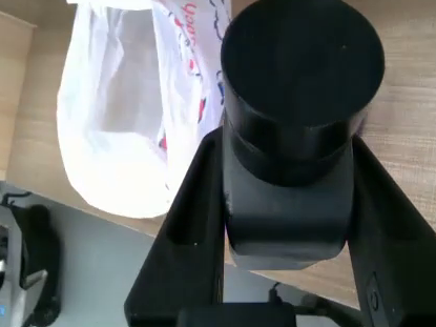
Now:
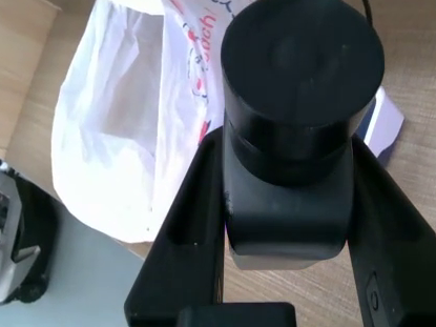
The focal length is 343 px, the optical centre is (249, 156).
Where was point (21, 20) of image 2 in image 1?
[1, 42]
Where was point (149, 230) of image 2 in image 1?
[167, 205]
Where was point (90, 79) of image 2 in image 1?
[83, 83]
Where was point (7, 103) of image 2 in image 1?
[0, 125]
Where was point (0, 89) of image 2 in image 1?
out of view
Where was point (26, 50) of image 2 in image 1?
[10, 71]
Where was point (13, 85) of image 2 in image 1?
[2, 107]
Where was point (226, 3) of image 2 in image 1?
out of view
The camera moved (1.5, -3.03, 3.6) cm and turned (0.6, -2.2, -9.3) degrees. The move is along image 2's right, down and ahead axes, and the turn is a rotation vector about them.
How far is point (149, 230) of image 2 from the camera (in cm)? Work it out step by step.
In image 1: (167, 205)
Lens distortion: small
Without the rotation = (167, 205) rotated by (-0.6, 2.2, 9.3) degrees = (174, 195)
Shift in y = 195 - 230 = -35 px
Pixels from centre = 195 - 156 = 39 px
Depth = (focal length × move down - pixels from centre × move ahead) / shift = (343 × (-3.03) - 39 × 3.6) / (-35) = (-1039.29 - 140.4) / (-35) = -1179.69 / (-35) = 33.7 cm
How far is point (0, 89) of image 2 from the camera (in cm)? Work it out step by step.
In image 1: out of view, so can't triangulate
Depth ≈ 64.8 cm
